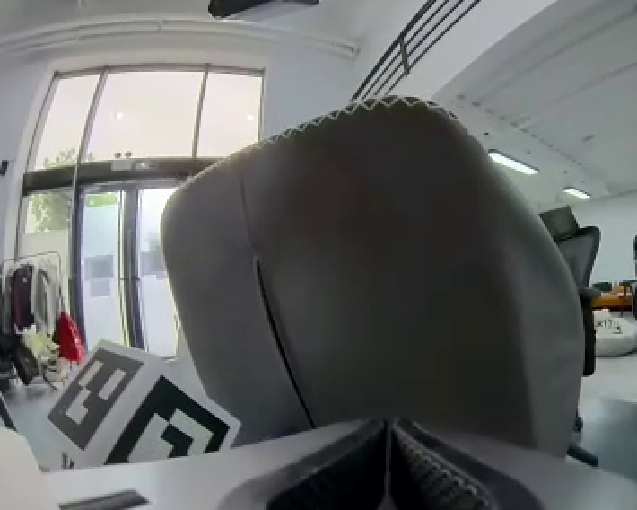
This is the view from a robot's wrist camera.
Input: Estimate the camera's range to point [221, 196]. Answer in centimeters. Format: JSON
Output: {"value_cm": 21.6}
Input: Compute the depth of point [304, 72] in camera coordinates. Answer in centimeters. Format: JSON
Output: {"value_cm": 438.5}
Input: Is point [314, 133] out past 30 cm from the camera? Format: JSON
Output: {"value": false}
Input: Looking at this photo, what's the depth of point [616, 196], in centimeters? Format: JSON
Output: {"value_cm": 376.8}
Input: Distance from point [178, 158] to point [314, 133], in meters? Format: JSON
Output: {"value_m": 4.481}
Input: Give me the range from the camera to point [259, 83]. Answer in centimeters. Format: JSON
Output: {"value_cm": 446.7}
